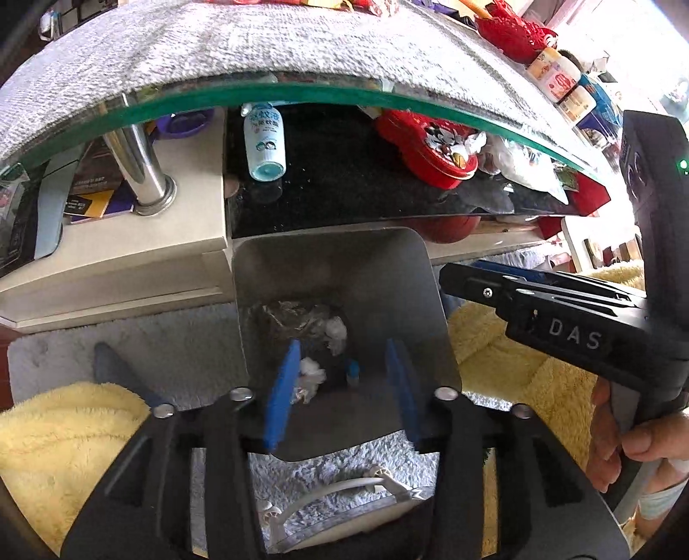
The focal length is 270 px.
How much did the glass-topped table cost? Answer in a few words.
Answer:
Can't tell from the photo
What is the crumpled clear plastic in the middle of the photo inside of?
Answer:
A grey bin
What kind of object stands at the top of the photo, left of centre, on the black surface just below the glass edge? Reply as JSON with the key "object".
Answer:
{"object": "light blue bottle"}
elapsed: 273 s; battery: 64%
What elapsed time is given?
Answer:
273 s
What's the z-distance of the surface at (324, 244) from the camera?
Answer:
24.4 cm.
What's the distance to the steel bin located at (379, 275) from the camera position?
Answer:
24.9 cm.
